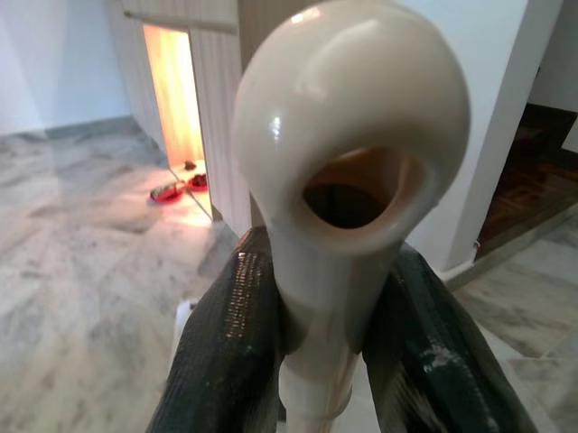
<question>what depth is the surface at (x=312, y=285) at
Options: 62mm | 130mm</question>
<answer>62mm</answer>
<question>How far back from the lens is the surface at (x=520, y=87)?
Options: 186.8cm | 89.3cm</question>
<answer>89.3cm</answer>
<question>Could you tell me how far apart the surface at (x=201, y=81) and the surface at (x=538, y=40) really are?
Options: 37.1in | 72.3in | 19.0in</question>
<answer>37.1in</answer>
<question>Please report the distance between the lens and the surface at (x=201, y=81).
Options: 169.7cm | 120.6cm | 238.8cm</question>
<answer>120.6cm</answer>
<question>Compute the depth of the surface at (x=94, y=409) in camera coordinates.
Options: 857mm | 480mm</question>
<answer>857mm</answer>
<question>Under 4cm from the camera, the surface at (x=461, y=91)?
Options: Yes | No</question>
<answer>No</answer>
